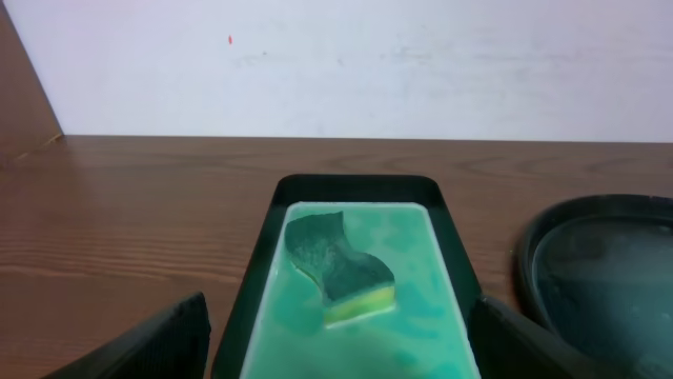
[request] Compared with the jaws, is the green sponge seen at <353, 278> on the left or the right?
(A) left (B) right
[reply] (B)
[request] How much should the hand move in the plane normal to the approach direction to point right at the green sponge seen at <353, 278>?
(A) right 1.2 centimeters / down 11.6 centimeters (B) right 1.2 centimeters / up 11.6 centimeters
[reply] (A)
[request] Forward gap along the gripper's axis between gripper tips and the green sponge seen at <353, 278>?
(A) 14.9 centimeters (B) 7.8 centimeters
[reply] (A)
